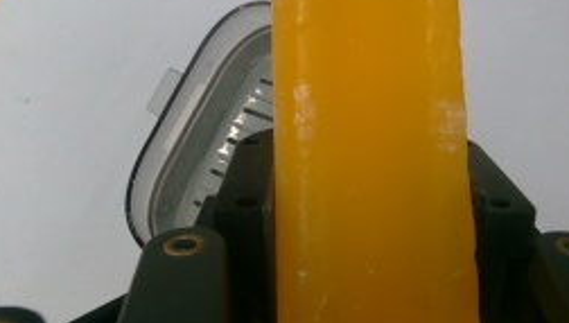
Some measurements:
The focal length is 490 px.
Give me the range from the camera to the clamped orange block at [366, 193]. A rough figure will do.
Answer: The clamped orange block at [366, 193] appears at a camera distance of 8 centimeters.
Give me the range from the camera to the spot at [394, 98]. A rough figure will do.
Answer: The spot at [394, 98] appears at a camera distance of 8 centimeters.
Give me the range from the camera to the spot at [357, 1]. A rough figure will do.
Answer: The spot at [357, 1] appears at a camera distance of 9 centimeters.
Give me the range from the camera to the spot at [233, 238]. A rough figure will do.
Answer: The spot at [233, 238] appears at a camera distance of 8 centimeters.
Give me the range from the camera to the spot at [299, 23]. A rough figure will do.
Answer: The spot at [299, 23] appears at a camera distance of 9 centimeters.
